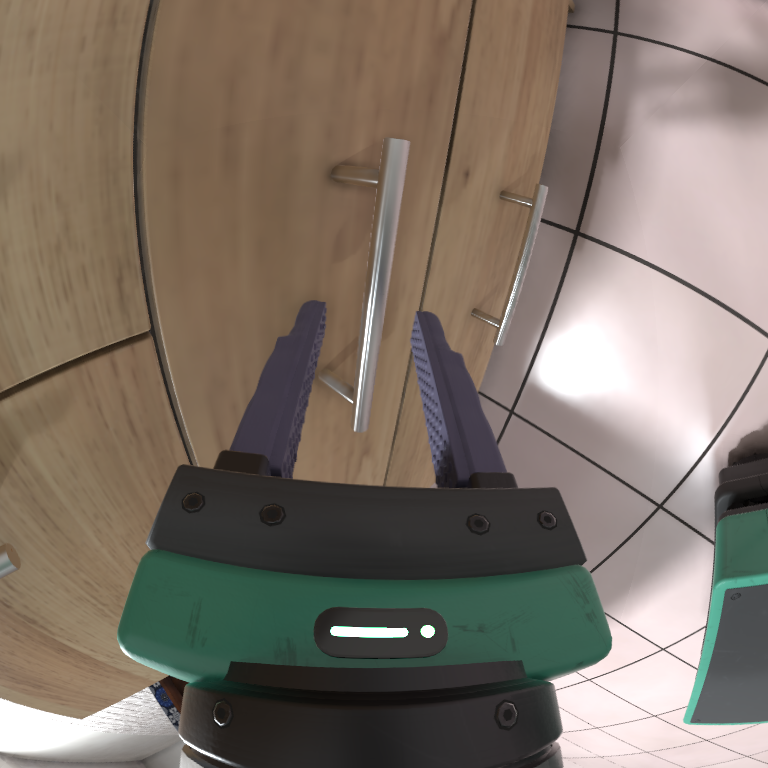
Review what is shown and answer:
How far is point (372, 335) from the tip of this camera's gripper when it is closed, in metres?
0.015

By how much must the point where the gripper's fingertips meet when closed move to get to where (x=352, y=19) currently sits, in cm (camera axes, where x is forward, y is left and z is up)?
(-6.1, 0.9, 15.0)

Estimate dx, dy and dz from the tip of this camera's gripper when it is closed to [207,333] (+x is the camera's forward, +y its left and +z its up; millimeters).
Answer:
(-13, 78, -6)

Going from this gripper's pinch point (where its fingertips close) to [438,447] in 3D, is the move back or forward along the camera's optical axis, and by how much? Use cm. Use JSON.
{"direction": "back", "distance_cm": 6.3}

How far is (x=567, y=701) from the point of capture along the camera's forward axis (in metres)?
0.716

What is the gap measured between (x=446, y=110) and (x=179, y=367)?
228mm

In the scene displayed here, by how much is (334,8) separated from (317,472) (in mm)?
320

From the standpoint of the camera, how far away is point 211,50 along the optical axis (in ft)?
0.258

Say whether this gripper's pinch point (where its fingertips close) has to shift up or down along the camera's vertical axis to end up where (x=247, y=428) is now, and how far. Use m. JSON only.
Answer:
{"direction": "down", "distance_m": 0.041}

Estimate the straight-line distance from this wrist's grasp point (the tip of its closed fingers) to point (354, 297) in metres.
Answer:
0.059

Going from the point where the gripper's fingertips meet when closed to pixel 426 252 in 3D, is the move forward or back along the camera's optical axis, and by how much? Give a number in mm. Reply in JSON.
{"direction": "forward", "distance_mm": 84}

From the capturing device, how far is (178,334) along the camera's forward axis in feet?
0.460

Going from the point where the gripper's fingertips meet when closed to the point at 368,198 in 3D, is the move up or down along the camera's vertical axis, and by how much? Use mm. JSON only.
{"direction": "up", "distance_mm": 77}

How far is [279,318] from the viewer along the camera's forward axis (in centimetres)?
18.2

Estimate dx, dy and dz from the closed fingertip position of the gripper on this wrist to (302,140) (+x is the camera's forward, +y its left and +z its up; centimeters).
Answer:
(-3.2, 3.1, 8.4)

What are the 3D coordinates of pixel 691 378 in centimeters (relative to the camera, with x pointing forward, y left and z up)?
(34.2, -41.3, 0.7)

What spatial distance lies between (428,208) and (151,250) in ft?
0.598

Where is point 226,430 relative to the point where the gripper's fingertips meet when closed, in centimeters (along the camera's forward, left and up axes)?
(2.5, 8.6, -5.7)

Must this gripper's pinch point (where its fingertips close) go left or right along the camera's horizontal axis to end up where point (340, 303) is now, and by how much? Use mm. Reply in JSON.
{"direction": "left", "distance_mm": 20}

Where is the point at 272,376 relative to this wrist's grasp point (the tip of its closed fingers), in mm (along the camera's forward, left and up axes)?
(-61, 28, -28)
